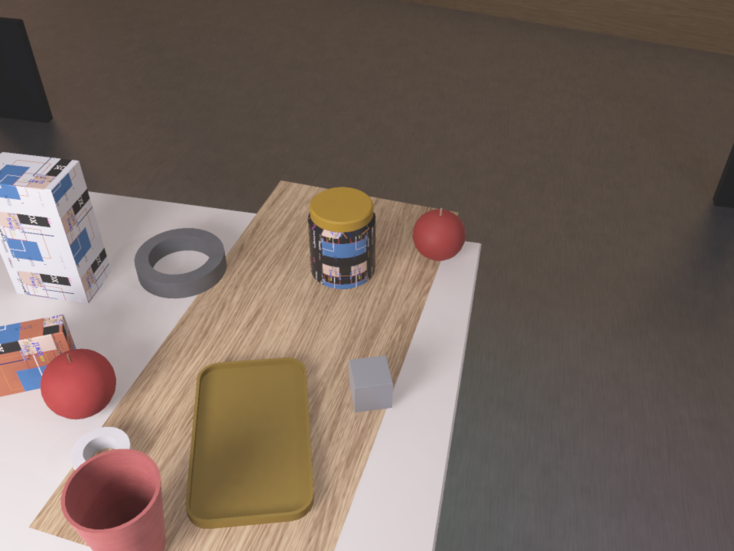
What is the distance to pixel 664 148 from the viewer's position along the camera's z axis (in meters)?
2.505

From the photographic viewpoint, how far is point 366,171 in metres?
2.386

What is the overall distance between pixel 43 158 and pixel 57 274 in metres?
0.133

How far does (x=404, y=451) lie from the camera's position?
70.9 centimetres

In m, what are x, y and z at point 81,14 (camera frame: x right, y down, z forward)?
(-1.335, -1.220, 3.401)

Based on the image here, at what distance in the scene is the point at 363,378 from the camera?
28.71 inches

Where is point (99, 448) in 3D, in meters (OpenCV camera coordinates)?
(-0.260, 0.168, 0.707)

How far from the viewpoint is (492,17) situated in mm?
3387

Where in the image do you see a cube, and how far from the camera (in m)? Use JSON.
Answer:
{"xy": [371, 383], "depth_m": 0.724}

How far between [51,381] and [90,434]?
63mm

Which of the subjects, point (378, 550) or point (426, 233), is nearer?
point (378, 550)

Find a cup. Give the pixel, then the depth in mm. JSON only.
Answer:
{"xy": [116, 502], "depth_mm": 630}

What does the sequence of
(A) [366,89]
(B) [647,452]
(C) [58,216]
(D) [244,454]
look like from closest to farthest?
(D) [244,454]
(C) [58,216]
(B) [647,452]
(A) [366,89]

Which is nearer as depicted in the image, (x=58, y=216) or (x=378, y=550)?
(x=378, y=550)

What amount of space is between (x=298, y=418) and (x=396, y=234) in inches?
12.92

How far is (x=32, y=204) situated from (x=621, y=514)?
1.217m

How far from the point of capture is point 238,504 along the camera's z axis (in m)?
0.661

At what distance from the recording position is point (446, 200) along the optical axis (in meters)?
2.259

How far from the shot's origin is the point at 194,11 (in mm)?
3436
